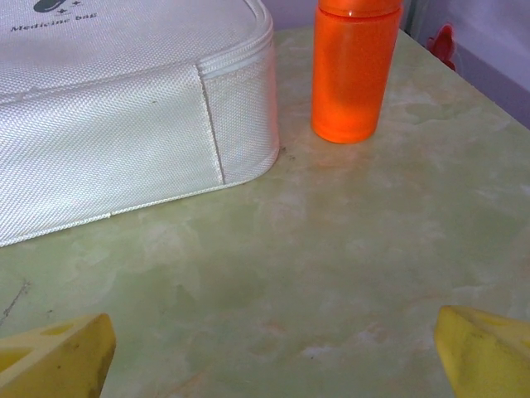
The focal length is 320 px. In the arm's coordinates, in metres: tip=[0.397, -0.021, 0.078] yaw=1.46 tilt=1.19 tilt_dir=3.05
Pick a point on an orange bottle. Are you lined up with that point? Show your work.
Orange bottle: at (356, 31)
Going straight down, the gripper lands at: (282, 386)
Gap right in the image: about 0.053 m
Gap up in the image: about 0.159 m
Image right, in the arm's axes = (cos(yaw), sin(yaw)) = (cos(1.46), sin(1.46)) = (0.111, 0.994)
Image up, in the arm's axes = (-sin(yaw), cos(yaw)) = (-0.994, 0.111)
Move = gap right * image right + gap up * image up = 0.053 * (0.111, 0.994) + 0.159 * (-0.994, 0.111) = (-0.152, 0.070) m
Goal = tip + move = (0.397, -0.021) + (-0.152, 0.070) = (0.245, 0.049) m
Distance to move = sqrt((-0.152)^2 + 0.070^2) = 0.167 m
Lined up (within 0.02 m)? 0.167 >= 0.02, so no
